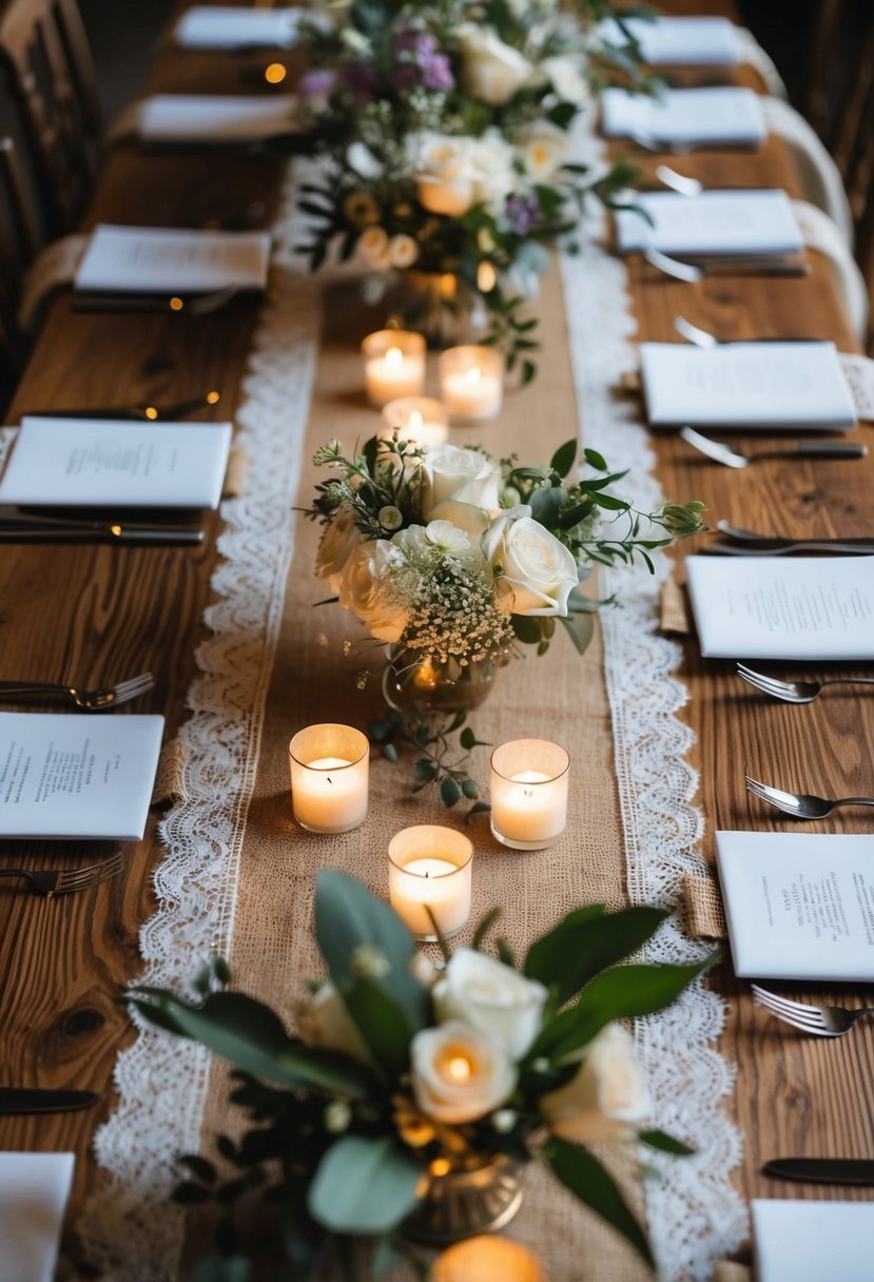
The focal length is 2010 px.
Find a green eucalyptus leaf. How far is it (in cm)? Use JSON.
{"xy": [363, 1186], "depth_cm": 112.8}
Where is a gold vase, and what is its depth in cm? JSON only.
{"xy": [468, 1202], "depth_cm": 123.5}
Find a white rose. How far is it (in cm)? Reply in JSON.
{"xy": [600, 1092], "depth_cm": 114.9}
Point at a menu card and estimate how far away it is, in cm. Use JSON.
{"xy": [746, 386], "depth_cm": 207.4}
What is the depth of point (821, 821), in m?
1.562
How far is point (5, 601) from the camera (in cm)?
180.7
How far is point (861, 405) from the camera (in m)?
2.074
